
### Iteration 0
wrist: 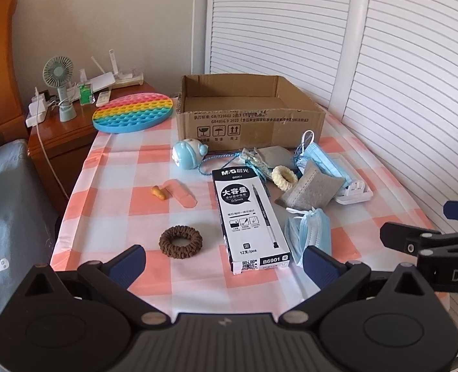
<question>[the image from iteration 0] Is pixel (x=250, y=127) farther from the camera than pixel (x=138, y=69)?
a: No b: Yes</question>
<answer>a</answer>

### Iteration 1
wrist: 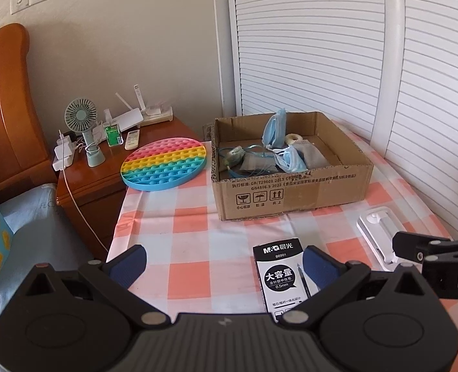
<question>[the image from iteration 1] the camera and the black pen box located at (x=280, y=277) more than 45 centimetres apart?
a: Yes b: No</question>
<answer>b</answer>
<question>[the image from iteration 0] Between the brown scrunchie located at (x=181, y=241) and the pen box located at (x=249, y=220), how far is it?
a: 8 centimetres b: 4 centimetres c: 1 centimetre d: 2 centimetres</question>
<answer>a</answer>
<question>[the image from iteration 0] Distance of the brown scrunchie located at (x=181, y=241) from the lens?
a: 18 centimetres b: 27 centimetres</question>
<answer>b</answer>
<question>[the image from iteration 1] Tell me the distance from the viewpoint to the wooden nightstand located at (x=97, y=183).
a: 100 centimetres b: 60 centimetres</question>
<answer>b</answer>
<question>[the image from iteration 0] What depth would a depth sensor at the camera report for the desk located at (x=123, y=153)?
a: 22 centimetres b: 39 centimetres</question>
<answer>b</answer>
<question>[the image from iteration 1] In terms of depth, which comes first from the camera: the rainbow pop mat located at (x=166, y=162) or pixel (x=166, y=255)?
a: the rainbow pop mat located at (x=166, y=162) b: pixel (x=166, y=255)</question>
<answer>b</answer>
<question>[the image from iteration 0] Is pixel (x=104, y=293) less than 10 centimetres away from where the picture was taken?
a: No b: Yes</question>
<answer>b</answer>
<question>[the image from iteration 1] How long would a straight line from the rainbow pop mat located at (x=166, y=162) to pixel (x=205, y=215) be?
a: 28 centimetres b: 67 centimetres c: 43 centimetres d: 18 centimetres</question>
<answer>d</answer>
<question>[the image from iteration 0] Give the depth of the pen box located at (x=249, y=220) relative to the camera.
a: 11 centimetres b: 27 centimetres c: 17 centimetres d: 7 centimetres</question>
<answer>b</answer>
